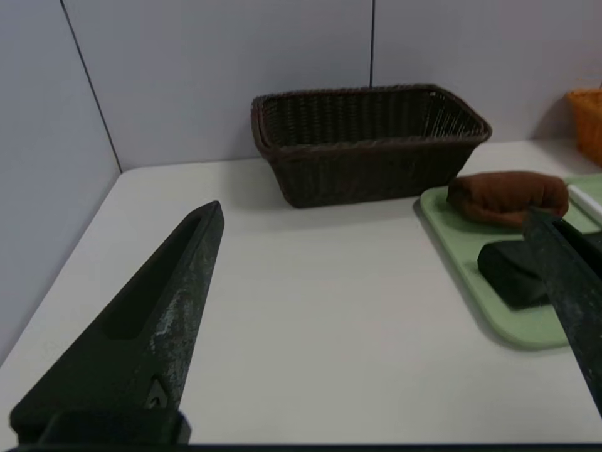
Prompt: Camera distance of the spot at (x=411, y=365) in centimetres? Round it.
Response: 33

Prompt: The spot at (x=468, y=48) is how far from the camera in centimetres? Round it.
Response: 59

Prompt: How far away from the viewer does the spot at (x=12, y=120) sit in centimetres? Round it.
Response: 41

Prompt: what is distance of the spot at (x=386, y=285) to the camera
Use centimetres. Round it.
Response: 41

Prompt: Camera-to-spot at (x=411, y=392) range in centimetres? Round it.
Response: 31

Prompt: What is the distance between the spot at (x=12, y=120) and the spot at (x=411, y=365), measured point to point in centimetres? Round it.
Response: 44

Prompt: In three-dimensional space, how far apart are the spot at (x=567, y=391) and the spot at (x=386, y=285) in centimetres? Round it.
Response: 18

